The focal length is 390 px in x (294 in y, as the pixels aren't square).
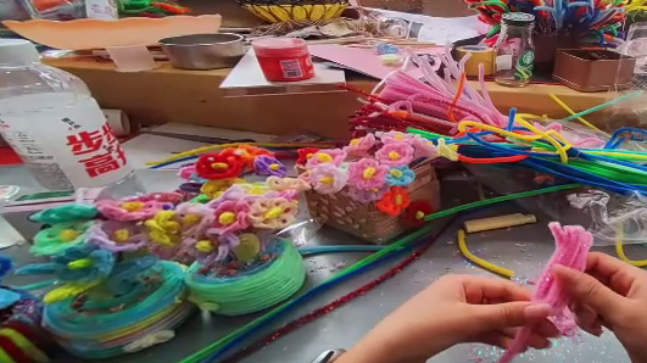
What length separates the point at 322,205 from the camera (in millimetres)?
459

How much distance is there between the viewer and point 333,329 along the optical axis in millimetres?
355

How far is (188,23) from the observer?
28.01 inches

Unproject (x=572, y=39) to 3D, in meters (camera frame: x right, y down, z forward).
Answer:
(0.367, -0.305, 0.510)

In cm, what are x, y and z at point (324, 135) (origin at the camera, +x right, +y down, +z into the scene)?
(0.0, -10.0, 71.8)

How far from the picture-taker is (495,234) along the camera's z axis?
16.23 inches

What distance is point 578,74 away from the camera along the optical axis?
0.444 m

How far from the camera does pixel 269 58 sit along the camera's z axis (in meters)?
0.525

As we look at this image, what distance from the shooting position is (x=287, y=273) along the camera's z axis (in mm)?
383

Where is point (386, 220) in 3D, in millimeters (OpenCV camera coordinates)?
(58, 53, 414)

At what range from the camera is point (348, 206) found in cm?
42.3

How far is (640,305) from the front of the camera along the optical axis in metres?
0.190
